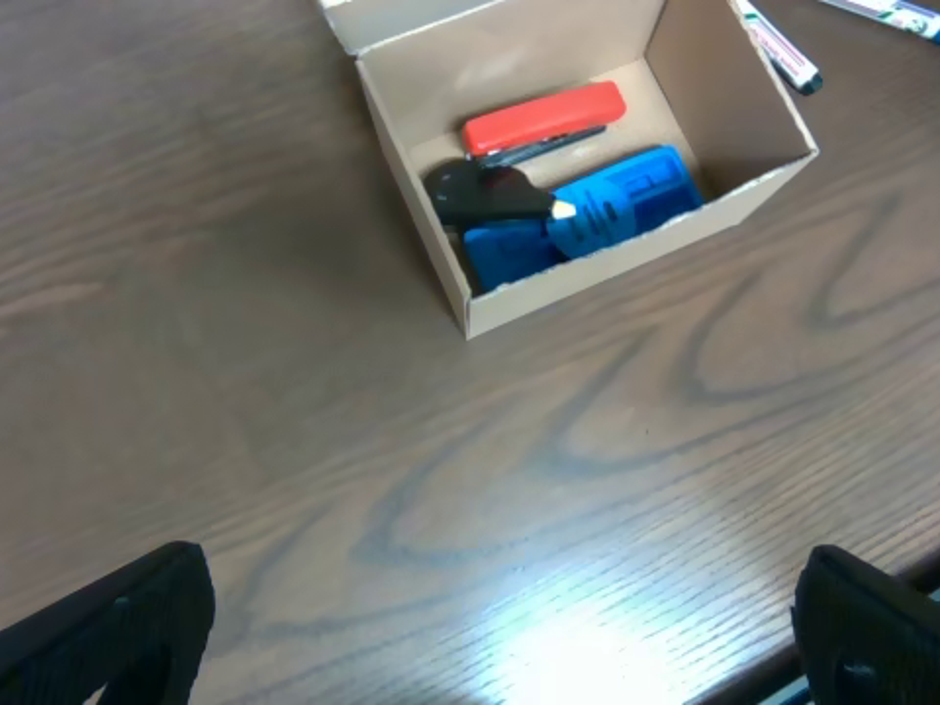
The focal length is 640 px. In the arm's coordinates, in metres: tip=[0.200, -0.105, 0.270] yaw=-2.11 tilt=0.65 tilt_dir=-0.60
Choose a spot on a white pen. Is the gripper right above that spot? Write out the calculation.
White pen: at (792, 61)
Where the gripper would land: (469, 505)
Offset right in the picture ≈ 0.204 m
Offset up in the picture ≈ 0.285 m
Picture right, in the arm's axes = (cos(yaw), sin(yaw)) = (cos(-2.11), sin(-2.11)) = (-0.513, -0.858)
Picture up, in the arm's axes = (-sin(yaw), cos(yaw)) = (0.858, -0.513)
Move = offset right · picture right + offset up · picture up = 0.204 · (-0.513, -0.858) + 0.285 · (0.858, -0.513) = (0.140, -0.321) m
New position = tip + move = (0.200, -0.105) + (0.140, -0.321) = (0.340, -0.426) m
Length of the move = √(0.140² + (-0.321)²) = 0.350 m
Lined up (within 0.02 m)? 0.350 ≥ 0.02, so no
